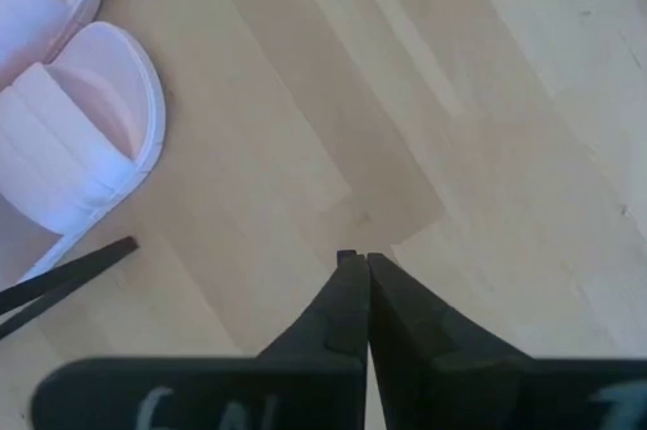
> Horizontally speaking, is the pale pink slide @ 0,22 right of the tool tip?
Nope
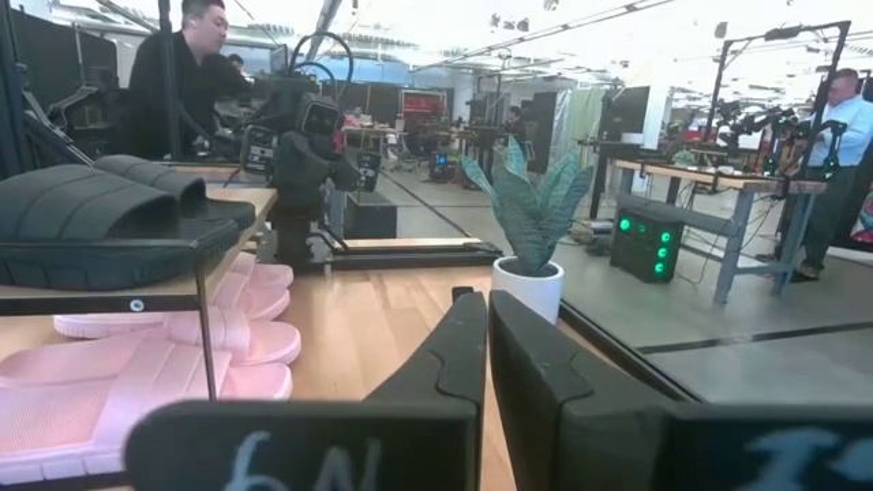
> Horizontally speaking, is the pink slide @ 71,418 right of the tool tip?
Nope
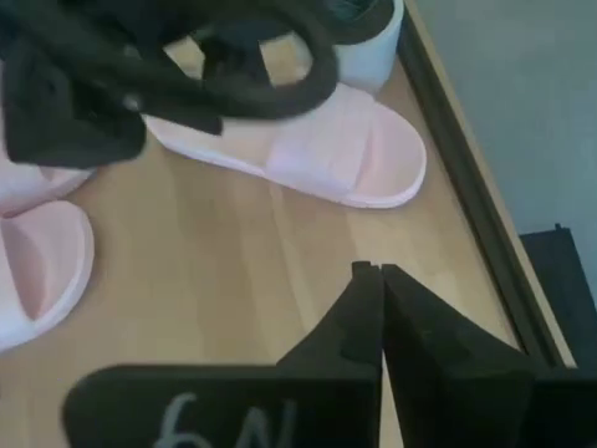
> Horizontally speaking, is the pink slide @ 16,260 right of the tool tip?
Nope
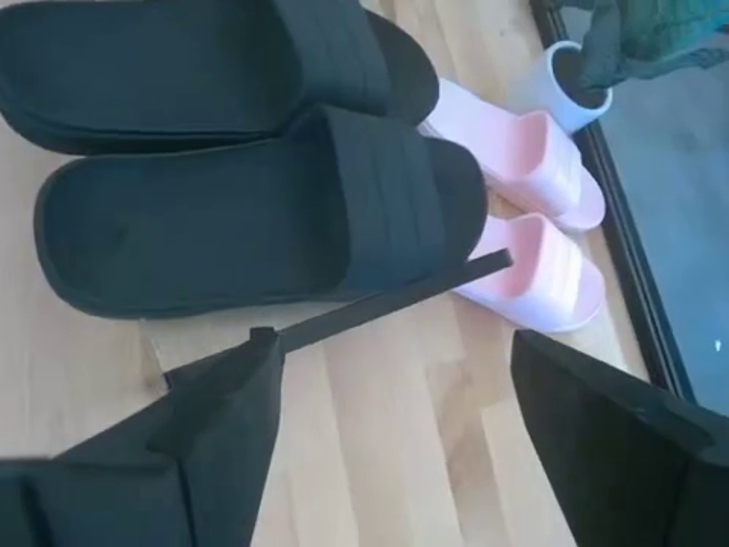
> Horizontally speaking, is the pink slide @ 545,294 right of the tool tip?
Yep
